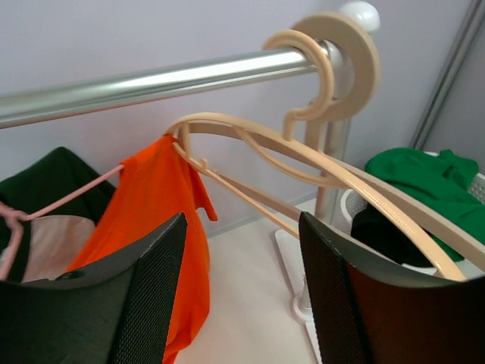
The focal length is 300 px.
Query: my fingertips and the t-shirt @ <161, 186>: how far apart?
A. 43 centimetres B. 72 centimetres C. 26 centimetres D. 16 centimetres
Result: C.
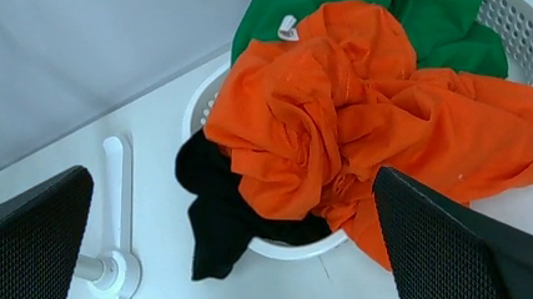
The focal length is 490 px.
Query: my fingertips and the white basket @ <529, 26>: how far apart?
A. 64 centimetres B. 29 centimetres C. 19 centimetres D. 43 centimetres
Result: D.
